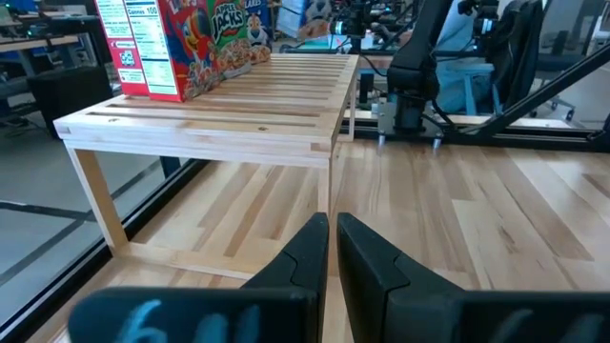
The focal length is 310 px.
d(the surface at (x=36, y=218), the surface at (x=128, y=79)):
214.5 cm
d(the surface at (x=478, y=181), the surface at (x=73, y=24)):
414.8 cm
d(the surface at (x=334, y=42), the surface at (x=300, y=149)):
157.3 cm
camera-nearest of the surface at (x=73, y=24) and the surface at (x=538, y=189):
the surface at (x=538, y=189)
